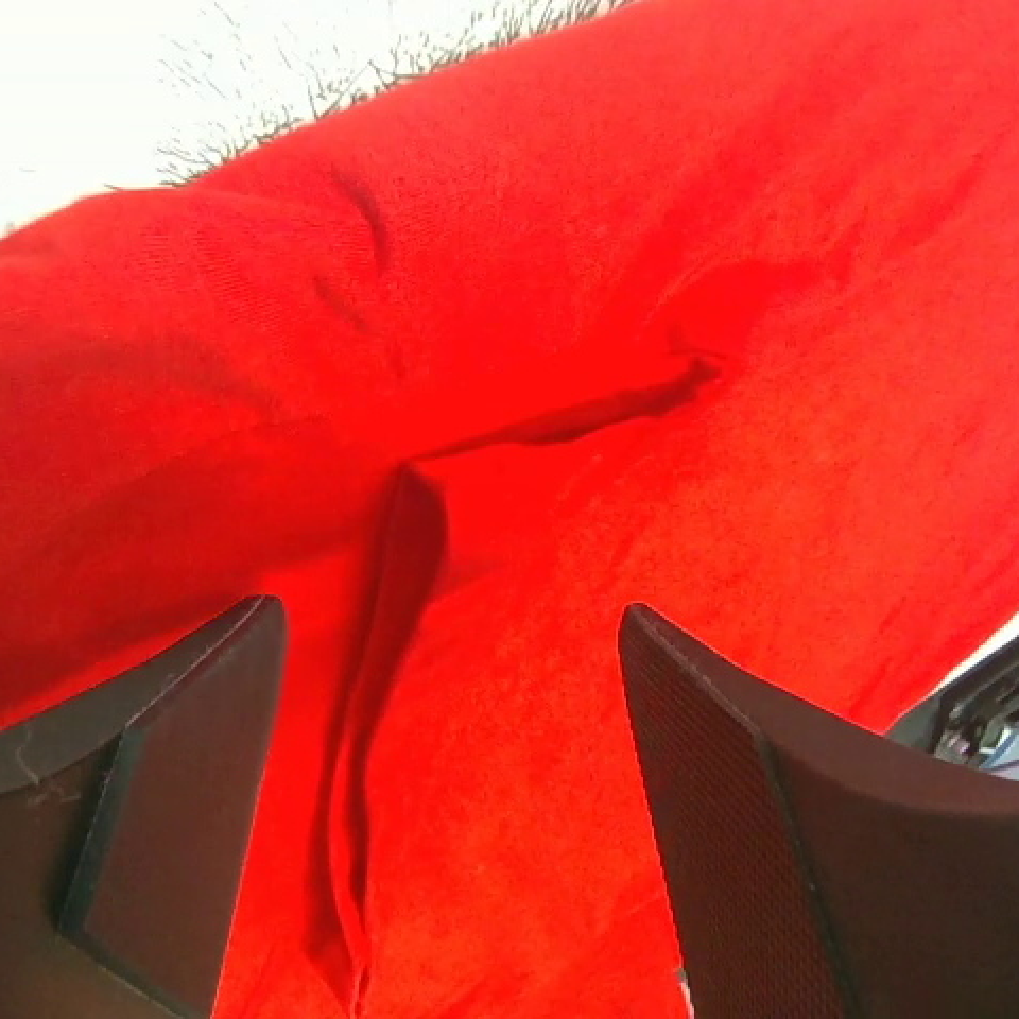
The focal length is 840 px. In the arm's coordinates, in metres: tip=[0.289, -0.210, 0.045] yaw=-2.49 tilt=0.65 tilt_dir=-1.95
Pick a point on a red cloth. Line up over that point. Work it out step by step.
Red cloth: pixel (491, 489)
Spot straight below the gripper: (368, 540)
Offset right in the picture ≈ 0.027 m
Offset up in the picture ≈ 0.004 m
Picture right, in the arm's axes = (cos(yaw), sin(yaw)) = (cos(-2.49), sin(-2.49)) = (-0.795, -0.606)
Picture up, in the arm's axes = (-sin(yaw), cos(yaw)) = (0.606, -0.795)
Move = offset right × picture right + offset up × picture up = 0.027 × (-0.795, -0.606) + 0.004 × (0.606, -0.795) = (-0.019, -0.020) m
New position = tip + move = (0.289, -0.210) + (-0.019, -0.020) = (0.270, -0.230) m
Length of the move = √((-0.019)² + (-0.020)²) = 0.028 m
Lined up before moving (within 0.02 m)? 0.028 ≥ 0.02, so no
